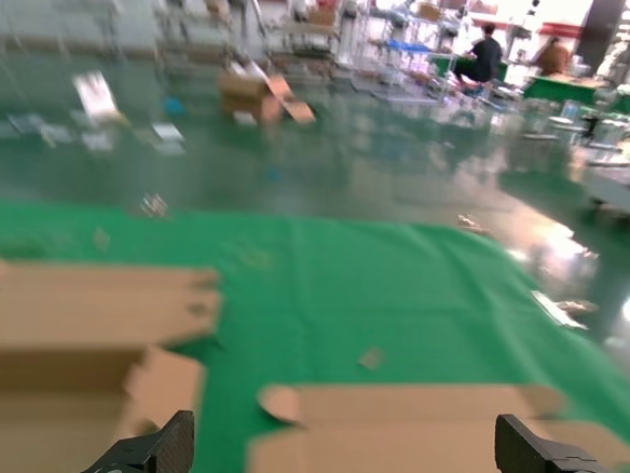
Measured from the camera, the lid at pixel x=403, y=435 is 14.9 inches away.
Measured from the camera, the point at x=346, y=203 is 119.1 inches away.
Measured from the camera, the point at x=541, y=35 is 263.4 inches away.
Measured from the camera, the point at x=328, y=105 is 224.8 inches away.
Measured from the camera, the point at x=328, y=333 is 20.1 inches away.
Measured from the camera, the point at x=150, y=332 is 16.5 inches away.
